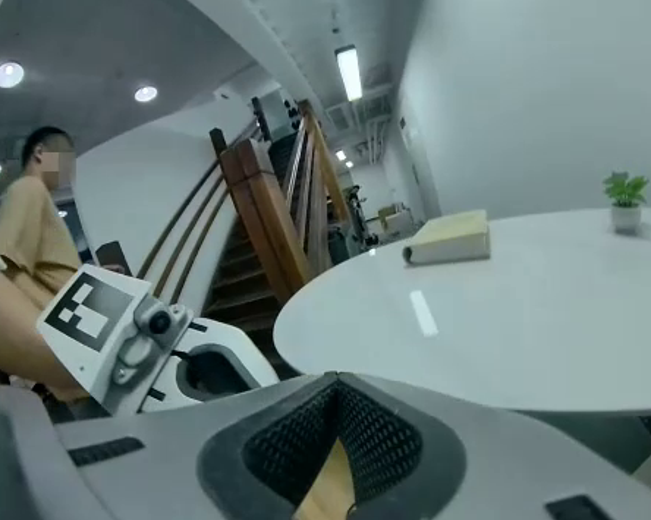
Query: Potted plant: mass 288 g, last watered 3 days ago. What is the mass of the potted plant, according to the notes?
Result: The potted plant's mass is 288 g.
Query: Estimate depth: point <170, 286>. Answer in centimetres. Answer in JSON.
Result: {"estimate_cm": 184}
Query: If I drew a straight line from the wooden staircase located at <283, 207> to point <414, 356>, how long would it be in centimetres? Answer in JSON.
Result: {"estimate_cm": 92}
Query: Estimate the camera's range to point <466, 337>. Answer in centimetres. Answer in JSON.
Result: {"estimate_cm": 20}
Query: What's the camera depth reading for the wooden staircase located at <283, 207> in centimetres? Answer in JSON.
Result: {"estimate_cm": 100}
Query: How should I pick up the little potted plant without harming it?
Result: Hold it gently by its pot rather than by the leaves, and keep it upright.
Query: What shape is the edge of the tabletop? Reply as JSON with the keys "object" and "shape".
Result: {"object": "tabletop", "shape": "rounded"}
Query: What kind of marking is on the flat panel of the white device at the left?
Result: It has a black-and-white square marker made of blocky shapes, like a fiducial tag.
